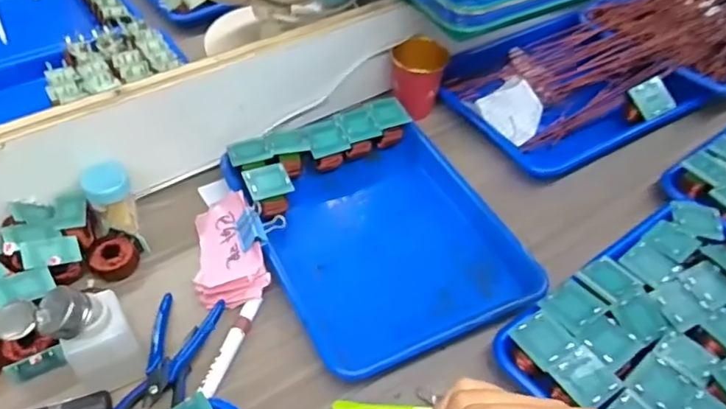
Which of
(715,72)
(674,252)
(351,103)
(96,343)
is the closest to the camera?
(96,343)

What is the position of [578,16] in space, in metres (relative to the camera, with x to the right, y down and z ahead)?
(0.331, -0.286, 0.927)

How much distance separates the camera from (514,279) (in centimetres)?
58.7

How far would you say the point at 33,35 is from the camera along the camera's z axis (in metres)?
0.87

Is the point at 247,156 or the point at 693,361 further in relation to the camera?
the point at 247,156

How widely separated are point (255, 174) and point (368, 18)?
25.1 cm

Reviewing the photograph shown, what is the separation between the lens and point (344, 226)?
645 millimetres

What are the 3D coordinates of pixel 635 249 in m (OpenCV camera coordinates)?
(0.272, 0.048, 0.575)

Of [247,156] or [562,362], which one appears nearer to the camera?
[562,362]

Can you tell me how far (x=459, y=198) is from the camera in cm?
65.5

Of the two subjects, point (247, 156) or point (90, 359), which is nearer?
point (90, 359)

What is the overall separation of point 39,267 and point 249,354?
0.708ft

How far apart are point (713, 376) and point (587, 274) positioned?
0.441ft

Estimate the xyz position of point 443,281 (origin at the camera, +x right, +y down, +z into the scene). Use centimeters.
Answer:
(8.7, 8.7, 61.0)

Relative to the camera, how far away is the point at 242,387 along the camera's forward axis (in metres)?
0.49

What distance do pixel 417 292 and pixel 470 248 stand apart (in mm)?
76

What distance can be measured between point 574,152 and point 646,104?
0.13 metres

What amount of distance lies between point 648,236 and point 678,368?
15.1 cm

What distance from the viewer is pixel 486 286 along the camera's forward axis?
59.0 centimetres

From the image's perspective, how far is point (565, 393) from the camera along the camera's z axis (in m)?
0.47

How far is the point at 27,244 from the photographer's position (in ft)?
1.69

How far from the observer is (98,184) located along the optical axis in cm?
55.4

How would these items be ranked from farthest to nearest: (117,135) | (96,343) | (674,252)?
1. (117,135)
2. (674,252)
3. (96,343)
